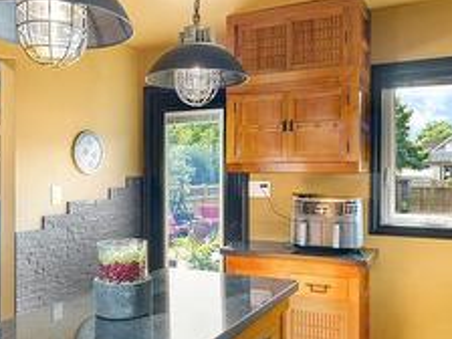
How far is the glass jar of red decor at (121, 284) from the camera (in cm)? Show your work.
Opposite edges: (121, 238), (121, 320)
Physical size ≈ 27.5 cm
Size in the image = 320 - 238 = 82 px
Focal length ≈ 480 px
Distance from the camera = focal length * physical size / size in the image = 480 * 27.5 / 82 = 161.0 cm
